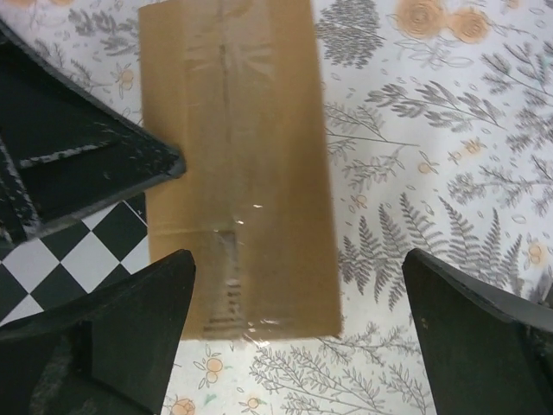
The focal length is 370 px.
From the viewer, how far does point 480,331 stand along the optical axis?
8.2cm

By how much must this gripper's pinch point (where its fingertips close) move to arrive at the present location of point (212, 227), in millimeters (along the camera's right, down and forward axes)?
(-40, -10, 37)

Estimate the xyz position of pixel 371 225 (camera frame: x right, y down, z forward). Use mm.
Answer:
(77, 14, 295)

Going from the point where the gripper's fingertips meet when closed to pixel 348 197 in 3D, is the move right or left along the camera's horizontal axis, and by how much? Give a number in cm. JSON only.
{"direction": "right", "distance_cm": 5.0}

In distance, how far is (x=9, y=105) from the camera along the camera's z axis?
0.14 m

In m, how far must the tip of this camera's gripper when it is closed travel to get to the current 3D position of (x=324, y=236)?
0.03

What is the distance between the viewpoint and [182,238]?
0.625ft

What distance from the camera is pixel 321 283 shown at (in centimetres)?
17.7

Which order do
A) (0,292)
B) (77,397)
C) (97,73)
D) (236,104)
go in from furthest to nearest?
(97,73), (0,292), (236,104), (77,397)

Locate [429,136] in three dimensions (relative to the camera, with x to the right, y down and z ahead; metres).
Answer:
(0.123, -0.057, 0.294)

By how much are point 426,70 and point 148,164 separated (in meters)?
0.24

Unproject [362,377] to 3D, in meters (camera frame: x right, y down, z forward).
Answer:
(0.068, 0.133, 0.287)

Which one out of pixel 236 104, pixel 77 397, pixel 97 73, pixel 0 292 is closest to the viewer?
pixel 77 397

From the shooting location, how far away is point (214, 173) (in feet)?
0.62

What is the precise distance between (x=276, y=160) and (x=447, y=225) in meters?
0.17

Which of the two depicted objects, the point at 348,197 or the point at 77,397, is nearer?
the point at 77,397

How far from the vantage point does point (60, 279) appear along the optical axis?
1.005ft

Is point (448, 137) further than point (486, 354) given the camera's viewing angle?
Yes

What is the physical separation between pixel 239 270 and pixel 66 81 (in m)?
0.10

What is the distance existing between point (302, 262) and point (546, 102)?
0.25 m

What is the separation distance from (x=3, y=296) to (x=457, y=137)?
388mm

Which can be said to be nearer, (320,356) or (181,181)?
(181,181)

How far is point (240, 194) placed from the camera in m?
0.18

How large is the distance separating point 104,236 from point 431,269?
265 millimetres

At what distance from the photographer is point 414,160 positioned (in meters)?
0.29

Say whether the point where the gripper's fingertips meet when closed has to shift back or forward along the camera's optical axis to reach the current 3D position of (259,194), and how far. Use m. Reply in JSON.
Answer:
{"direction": "forward", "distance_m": 0.034}

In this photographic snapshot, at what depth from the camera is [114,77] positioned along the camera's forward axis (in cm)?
33.7
